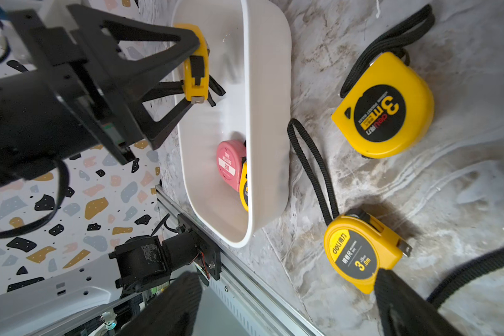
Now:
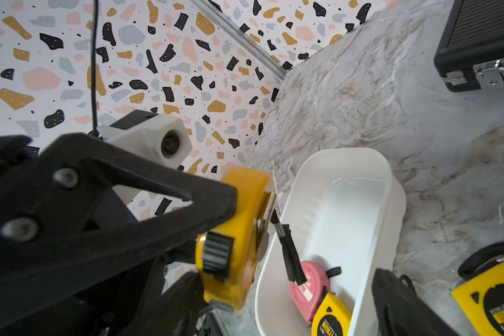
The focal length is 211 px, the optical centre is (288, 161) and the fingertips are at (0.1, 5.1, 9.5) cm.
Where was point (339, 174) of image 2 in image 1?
[223, 27]
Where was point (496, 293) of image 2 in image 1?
[363, 101]
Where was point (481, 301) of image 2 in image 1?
[352, 115]
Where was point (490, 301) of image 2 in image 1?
[359, 111]
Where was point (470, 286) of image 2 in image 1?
[344, 104]
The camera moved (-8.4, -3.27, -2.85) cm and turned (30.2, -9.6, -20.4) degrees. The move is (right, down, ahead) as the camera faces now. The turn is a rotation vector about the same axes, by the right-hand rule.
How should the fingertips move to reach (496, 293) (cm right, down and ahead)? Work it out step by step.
Match in image 1: (363, 101)
Lens distortion: small
Without the rotation = (363, 101) rotated by (-30.2, 9.6, 20.4) degrees = (406, 253)
Shift in x = 406 − 496 = -90 px
Pixels from centre = 406 − 288 = 118 px
Depth = (focal length × move right − pixels from centre × move ahead) ÷ shift = (211 × (-8.4) − 118 × (-2.85)) ÷ (-90) = (-1772.4 − (-336.3)) ÷ (-90) = -1436.1 ÷ (-90) = 16.0 cm
Right of the camera ≈ 15.8 cm
Down from the camera ≈ 9.4 cm
Offset = (right, down, depth) − fingertips = (15.8, 9.4, 16.0) − (0.1, 5.1, 9.5) = (15.7, 4.3, 6.5) cm
Between the fingers? no
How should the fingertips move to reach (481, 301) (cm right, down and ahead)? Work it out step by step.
Match in image 1: (352, 115)
Lens distortion: small
Without the rotation = (352, 115) rotated by (-30.2, 9.6, 20.4) degrees = (391, 264)
Shift in x = 391 − 481 = -90 px
Pixels from centre = 391 − 288 = 103 px
Depth = (focal length × move right − pixels from centre × move ahead) ÷ shift = (211 × (-8.4) − 103 × (-2.85)) ÷ (-90) = (-1772.4 − (-293.55)) ÷ (-90) = -1478.85 ÷ (-90) = 16.4 cm
Right of the camera ≈ 15.1 cm
Down from the camera ≈ 10.2 cm
Offset = (right, down, depth) − fingertips = (15.1, 10.2, 16.4) − (0.1, 5.1, 9.5) = (15.0, 5.1, 6.9) cm
Between the fingers? no
